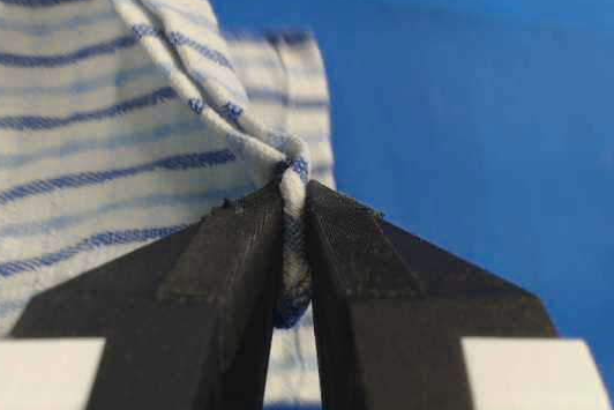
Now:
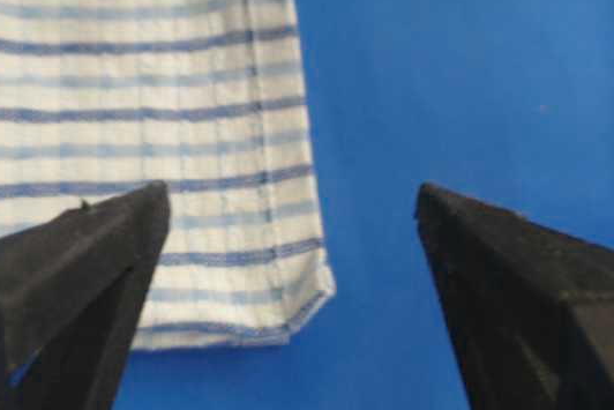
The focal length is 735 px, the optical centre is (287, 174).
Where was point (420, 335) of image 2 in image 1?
hidden
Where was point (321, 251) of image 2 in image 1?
hidden
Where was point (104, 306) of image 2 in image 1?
on the gripper
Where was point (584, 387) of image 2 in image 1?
on the gripper
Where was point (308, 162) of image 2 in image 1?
hidden
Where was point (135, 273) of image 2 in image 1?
on the gripper
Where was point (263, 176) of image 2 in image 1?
hidden
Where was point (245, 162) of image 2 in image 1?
hidden
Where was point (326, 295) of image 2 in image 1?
hidden
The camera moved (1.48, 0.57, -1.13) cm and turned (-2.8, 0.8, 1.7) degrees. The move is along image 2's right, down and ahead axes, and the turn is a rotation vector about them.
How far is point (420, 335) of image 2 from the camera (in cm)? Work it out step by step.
Same point in image 1: hidden, so can't triangulate
Depth by eye ≈ 26.3 cm
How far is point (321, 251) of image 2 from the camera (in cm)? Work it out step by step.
Same point in image 1: hidden, so can't triangulate
Depth by eye ≈ 24.9 cm
